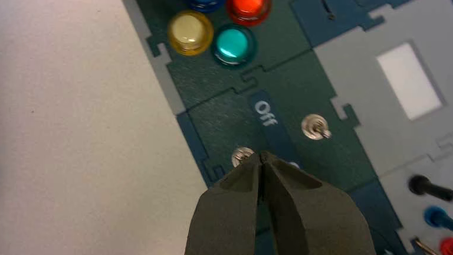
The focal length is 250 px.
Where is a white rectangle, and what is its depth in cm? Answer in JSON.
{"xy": [410, 81], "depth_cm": 17.2}
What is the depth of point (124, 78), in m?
0.19
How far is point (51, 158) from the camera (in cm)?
19.1
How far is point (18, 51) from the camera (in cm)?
19.8
